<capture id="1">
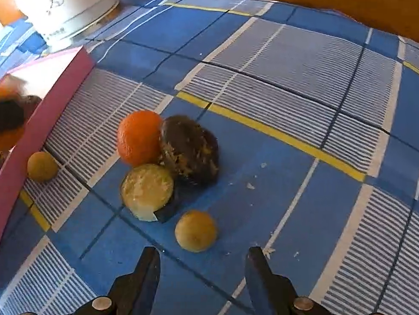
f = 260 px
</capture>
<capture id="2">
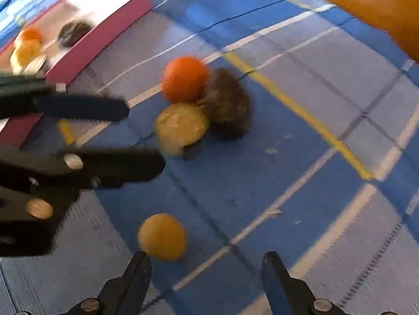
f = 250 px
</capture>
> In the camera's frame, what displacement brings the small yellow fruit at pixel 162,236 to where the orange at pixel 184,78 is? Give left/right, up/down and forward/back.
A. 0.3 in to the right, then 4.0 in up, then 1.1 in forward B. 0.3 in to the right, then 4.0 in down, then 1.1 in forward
A. 0.3 in to the right, then 4.0 in up, then 1.1 in forward
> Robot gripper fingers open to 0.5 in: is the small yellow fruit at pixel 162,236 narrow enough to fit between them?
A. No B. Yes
A. No
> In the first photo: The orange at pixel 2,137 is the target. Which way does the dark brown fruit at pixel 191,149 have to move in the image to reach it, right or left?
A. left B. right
A. left
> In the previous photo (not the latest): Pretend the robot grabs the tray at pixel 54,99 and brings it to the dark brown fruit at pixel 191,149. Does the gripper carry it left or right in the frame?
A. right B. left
A. right
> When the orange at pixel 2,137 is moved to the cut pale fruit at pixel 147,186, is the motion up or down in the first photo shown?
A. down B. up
A. down
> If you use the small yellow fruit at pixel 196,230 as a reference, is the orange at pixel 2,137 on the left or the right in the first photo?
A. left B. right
A. left
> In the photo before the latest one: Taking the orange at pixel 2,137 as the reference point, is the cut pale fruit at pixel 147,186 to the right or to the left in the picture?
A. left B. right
B. right
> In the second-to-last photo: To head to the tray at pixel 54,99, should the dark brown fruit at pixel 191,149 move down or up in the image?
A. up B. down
A. up
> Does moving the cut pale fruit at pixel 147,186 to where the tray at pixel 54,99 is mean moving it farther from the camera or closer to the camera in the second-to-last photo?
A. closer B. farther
B. farther
